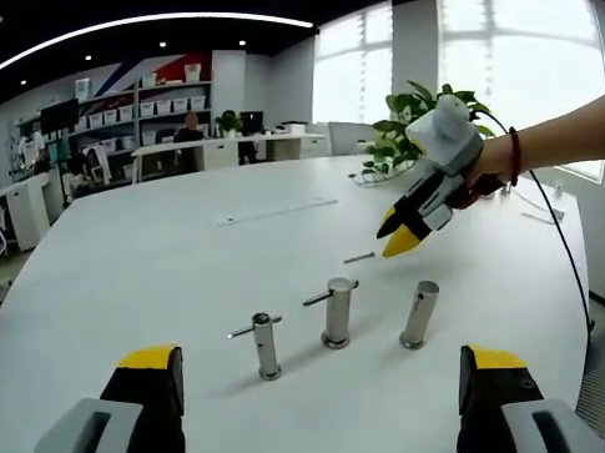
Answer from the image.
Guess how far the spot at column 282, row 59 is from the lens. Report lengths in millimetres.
4990 mm
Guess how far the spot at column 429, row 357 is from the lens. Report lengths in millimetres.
197 mm
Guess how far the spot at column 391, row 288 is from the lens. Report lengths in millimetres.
301 mm
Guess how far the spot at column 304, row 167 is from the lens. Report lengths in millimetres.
1049 mm
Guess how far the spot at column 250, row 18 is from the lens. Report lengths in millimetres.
3194 mm
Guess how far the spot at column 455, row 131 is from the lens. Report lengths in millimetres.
223 mm
